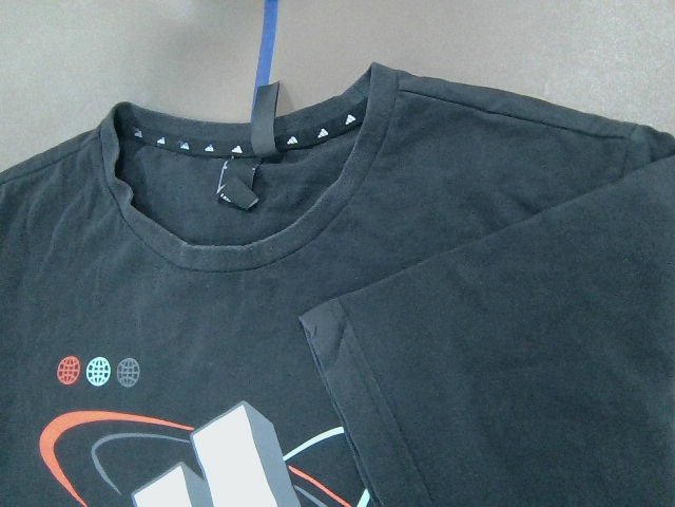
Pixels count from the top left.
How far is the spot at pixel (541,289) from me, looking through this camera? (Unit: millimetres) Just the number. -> 245
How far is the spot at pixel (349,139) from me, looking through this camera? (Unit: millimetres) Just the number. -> 296
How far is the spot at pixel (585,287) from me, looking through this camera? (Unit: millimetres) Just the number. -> 240
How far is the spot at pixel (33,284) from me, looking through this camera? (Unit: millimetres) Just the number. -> 336
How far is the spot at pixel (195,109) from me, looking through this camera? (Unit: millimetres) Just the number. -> 336
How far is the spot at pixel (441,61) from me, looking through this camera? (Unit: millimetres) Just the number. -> 294
